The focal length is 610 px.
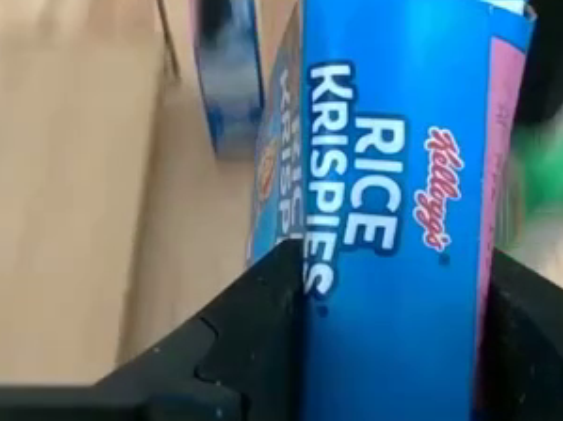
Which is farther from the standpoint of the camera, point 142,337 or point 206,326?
point 142,337

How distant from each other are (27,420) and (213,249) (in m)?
0.400

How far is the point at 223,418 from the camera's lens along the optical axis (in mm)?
58

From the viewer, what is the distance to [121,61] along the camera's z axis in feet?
1.511

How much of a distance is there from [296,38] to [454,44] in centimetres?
2.6

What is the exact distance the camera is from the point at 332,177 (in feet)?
0.294

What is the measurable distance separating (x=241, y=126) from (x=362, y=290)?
35.8 centimetres

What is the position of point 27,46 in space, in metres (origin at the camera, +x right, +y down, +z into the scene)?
(-0.194, -0.126, 0.470)

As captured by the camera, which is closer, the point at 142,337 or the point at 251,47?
the point at 251,47

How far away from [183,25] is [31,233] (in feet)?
0.777

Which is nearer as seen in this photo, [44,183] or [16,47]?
[44,183]

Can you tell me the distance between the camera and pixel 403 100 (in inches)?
3.49

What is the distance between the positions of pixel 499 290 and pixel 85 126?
395 mm

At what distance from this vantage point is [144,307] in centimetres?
41.8

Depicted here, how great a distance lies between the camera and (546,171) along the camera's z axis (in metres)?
0.312

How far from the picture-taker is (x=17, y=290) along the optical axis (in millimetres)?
379

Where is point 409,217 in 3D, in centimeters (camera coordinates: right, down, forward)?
(1.8, 0.1, 8.7)

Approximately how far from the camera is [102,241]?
392mm

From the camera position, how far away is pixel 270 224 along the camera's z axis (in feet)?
0.387

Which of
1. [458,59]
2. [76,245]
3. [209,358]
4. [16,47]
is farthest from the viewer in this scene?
[16,47]

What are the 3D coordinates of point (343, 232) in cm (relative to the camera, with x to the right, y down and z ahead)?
(0.9, 0.3, 8.8)

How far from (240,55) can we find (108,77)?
13.1 centimetres

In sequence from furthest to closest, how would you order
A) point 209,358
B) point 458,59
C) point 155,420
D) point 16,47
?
1. point 16,47
2. point 458,59
3. point 209,358
4. point 155,420
